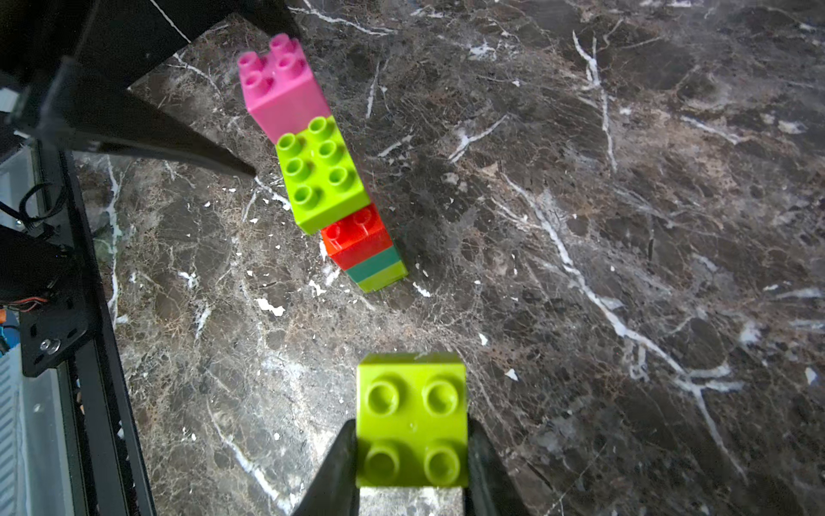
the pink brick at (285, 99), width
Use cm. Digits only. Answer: 3.1
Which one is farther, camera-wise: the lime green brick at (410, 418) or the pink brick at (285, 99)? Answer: pink brick
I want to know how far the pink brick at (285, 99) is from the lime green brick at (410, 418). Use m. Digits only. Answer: 0.129
